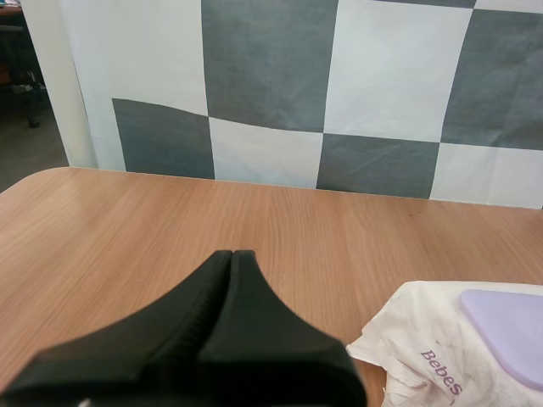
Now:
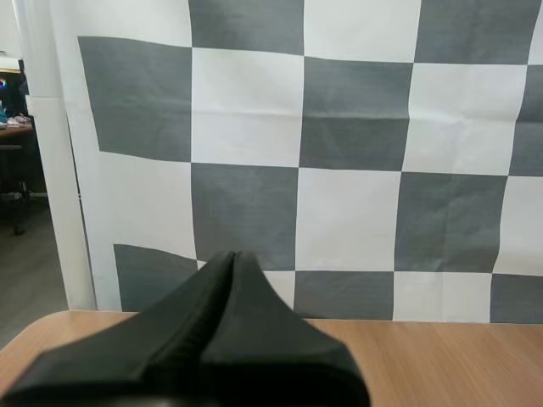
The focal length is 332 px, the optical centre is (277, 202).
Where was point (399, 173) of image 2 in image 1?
[469, 11]
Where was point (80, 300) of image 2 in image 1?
[80, 157]
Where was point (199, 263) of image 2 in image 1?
[212, 122]
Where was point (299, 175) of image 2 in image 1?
[339, 10]
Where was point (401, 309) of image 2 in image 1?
[441, 187]
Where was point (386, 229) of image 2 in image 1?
[439, 88]
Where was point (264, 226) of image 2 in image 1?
[290, 75]
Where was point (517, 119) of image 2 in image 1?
out of view
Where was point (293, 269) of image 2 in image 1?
[321, 131]
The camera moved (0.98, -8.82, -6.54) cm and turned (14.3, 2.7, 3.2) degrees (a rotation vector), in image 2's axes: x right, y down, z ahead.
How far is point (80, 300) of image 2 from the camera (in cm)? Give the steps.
Same point in image 1: (80, 157)
Lens distortion: small
With the camera's turn undone = (80, 157) rotated by (-14.3, -2.7, -3.2) degrees = (58, 252)
Shift in y = 252 - 300 = -48 px
Pixels from centre = 252 - 202 = 50 px
Depth = (focal length * move down - pixels from centre * move ahead) / shift = (332 * (-8.82) - 50 * (-6.54)) / (-48) = (-2928.24 - (-327)) / (-48) = -2601.24 / (-48) = 54.2 cm
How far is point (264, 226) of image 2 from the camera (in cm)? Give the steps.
Same point in image 1: (290, 75)
Lens distortion: small
With the camera's turn undone = (290, 75) rotated by (-14.3, -2.7, -3.2) degrees = (270, 163)
Shift in y = 163 - 226 = -63 px
Pixels from centre = 163 - 202 = -39 px
Depth = (focal length * move down - pixels from centre * move ahead) / shift = (332 * (-8.82) - (-39) * (-6.54)) / (-63) = (-2928.24 - 255.06) / (-63) = -3183.3 / (-63) = 50.5 cm
